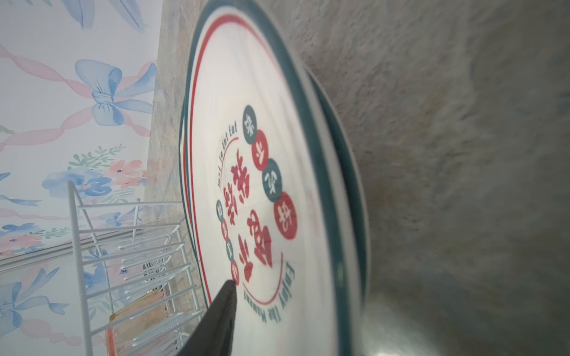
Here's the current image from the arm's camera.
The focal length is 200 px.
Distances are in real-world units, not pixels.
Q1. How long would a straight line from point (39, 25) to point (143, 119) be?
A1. 19.9cm

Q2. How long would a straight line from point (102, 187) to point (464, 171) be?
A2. 75.7cm

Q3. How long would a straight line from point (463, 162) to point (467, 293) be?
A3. 4.0cm

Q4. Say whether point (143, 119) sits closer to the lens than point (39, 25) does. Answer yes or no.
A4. No

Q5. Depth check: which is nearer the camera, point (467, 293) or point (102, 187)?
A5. Point (467, 293)

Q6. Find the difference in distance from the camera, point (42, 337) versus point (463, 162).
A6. 57.8cm

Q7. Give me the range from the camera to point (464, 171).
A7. 6.2cm

